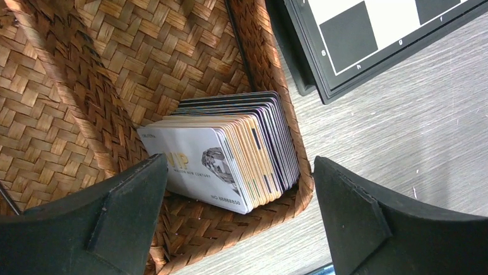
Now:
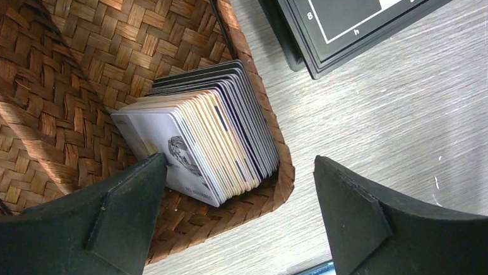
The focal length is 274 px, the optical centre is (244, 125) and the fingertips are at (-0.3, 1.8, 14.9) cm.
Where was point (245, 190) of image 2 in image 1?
[269, 200]
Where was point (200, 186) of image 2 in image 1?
[231, 197]
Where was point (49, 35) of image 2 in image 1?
[93, 57]
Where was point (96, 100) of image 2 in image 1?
[127, 117]
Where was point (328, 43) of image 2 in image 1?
[337, 75]
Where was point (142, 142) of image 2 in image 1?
[171, 154]
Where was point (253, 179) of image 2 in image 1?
[276, 190]
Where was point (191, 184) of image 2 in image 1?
[221, 195]
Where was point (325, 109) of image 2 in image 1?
[326, 128]
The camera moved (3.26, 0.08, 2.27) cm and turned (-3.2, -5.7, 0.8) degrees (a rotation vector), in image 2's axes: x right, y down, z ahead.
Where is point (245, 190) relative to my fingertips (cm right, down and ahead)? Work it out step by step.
Match in image 1: (269, 200)
Lens distortion: small
With the camera's turn undone = (269, 200) rotated by (3.2, 5.7, -0.8) degrees = (297, 184)
Parallax in x = 297 - 245 = 52 px
Pixels from centre = 297 - 244 = 53 px
Depth = (focal length · move right - pixels from centre · move ahead) / parallax = (274 · 3.26 - 53 · 2.27) / 52 = (893.24 - 120.31) / 52 = 772.93 / 52 = 14.9 cm
Right of the camera = (x - centre x) · depth / focal length = (245 - 244) · 14.9 / 274 = 0.1 cm
Down from the camera = (y - centre y) · depth / focal length = (190 - 125) · 14.9 / 274 = 3.5 cm
Offset = (right, down, depth) - fingertips = (0.1, 3.5, 14.9) - (-0.3, 1.8, 14.9) = (0.4, 1.7, 0.0) cm
Between the fingers? maybe
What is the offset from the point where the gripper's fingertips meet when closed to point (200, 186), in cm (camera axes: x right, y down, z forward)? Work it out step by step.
Match in image 1: (231, 197)
Lens distortion: small
With the camera's turn undone = (231, 197) rotated by (3.2, 5.7, -0.8) degrees = (259, 181)
Parallax in x = 259 - 200 = 59 px
Pixels from centre = 259 - 244 = 15 px
Depth = (focal length · move right - pixels from centre · move ahead) / parallax = (274 · 3.26 - 15 · 2.27) / 59 = (893.24 - 34.05) / 59 = 859.19 / 59 = 14.6 cm
Right of the camera = (x - centre x) · depth / focal length = (200 - 244) · 14.6 / 274 = -2.3 cm
Down from the camera = (y - centre y) · depth / focal length = (186 - 125) · 14.6 / 274 = 3.3 cm
Offset = (right, down, depth) - fingertips = (-2.3, 3.3, 14.6) - (-0.3, 1.8, 14.9) = (-2.0, 1.5, -0.3) cm
Between the fingers? maybe
